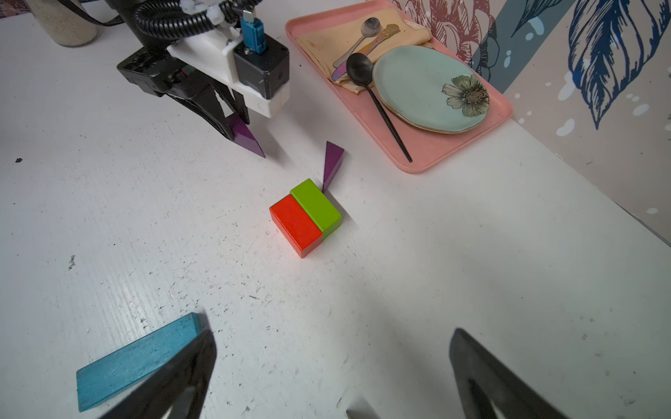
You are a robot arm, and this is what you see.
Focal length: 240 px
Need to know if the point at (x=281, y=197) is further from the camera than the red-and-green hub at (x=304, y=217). Yes.
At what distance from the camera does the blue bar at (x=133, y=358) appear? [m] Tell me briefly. Maybe 0.200 metres.
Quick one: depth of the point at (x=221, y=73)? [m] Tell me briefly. 0.181 metres.
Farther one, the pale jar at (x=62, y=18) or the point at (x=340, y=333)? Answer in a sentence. The pale jar at (x=62, y=18) is the farther one.
